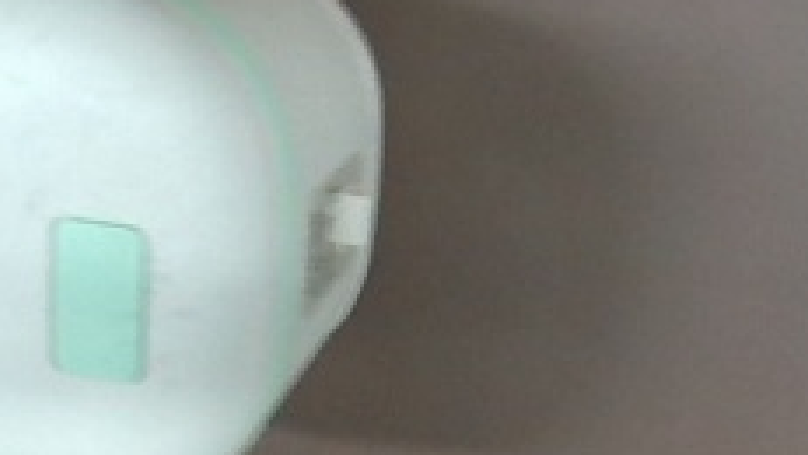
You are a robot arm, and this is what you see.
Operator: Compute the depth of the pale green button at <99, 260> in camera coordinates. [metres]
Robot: From the lens, the pale green button at <99, 260> is about 0.354 m away.
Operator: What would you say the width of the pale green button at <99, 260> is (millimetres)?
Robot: The real-world width of the pale green button at <99, 260> is close to 25 mm.
